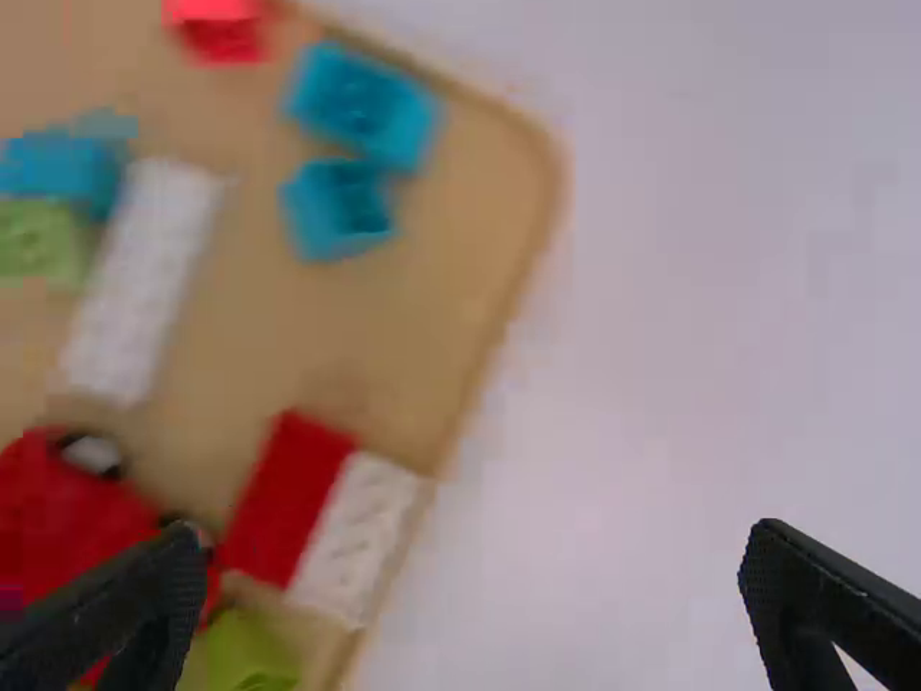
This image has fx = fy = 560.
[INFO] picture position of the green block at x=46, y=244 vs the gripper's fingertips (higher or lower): higher
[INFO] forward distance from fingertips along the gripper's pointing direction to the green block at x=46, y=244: 13.6 cm
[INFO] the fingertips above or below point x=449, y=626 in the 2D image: above
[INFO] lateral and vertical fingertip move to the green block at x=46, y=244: 16.1 cm left, then 1.7 cm up
